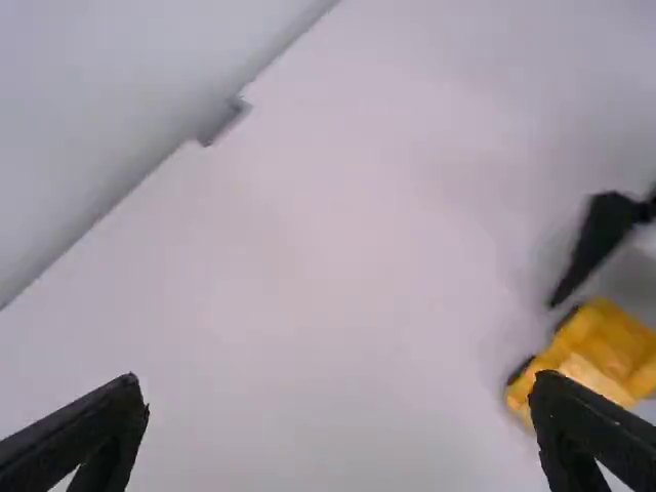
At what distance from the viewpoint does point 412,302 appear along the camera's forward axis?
0.304 meters

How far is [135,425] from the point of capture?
90 millimetres

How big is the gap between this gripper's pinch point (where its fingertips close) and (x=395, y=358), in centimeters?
20.5

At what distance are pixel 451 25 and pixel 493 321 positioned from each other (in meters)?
0.310

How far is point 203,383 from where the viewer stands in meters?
0.314

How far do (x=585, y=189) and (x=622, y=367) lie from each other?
5.55 inches

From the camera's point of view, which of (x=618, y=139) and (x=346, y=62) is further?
(x=346, y=62)

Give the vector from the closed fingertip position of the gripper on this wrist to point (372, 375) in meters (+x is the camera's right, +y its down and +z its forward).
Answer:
(0.025, 0.057, 0.195)

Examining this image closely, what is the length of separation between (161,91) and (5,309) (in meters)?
0.263

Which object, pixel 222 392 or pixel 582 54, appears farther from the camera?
pixel 582 54

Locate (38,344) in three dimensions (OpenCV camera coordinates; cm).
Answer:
(-27.3, 8.7, 36.2)

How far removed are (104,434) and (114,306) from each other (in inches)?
12.72

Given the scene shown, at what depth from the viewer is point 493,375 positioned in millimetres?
273

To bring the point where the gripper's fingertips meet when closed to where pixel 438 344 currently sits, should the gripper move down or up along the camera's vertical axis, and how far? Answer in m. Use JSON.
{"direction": "down", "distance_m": 0.034}

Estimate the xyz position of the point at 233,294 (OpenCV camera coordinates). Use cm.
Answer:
(-8.8, 3.8, 34.0)

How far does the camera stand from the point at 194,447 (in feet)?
0.969

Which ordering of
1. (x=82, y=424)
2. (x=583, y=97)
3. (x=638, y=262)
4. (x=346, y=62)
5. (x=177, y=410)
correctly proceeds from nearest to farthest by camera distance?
(x=82, y=424) → (x=638, y=262) → (x=177, y=410) → (x=583, y=97) → (x=346, y=62)

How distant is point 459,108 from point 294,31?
0.227 m

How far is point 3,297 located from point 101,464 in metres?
0.439

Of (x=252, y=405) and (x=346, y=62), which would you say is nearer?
(x=252, y=405)

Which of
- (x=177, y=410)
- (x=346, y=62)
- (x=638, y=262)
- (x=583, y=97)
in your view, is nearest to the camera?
(x=638, y=262)

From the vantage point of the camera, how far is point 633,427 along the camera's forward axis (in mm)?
65

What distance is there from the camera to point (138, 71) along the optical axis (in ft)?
1.227

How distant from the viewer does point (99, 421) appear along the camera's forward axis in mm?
77

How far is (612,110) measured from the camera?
334 millimetres

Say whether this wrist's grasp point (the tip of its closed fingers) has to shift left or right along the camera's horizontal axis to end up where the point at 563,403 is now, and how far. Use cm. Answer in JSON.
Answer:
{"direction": "right", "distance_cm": 4.6}

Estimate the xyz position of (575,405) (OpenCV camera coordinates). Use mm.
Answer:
(47, 30, 77)
